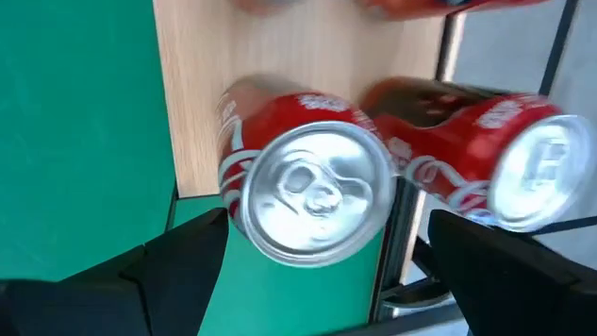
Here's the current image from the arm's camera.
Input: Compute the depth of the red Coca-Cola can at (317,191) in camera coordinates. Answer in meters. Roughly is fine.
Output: 0.10
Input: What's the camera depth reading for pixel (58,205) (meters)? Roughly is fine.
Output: 0.24
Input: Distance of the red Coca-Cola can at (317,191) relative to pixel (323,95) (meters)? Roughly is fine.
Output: 0.04
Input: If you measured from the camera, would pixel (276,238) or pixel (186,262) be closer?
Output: pixel (186,262)
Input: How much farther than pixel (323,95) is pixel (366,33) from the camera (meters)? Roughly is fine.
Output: 0.10
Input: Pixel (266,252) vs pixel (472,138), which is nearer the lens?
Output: pixel (266,252)
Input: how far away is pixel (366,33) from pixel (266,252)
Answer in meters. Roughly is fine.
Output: 0.17
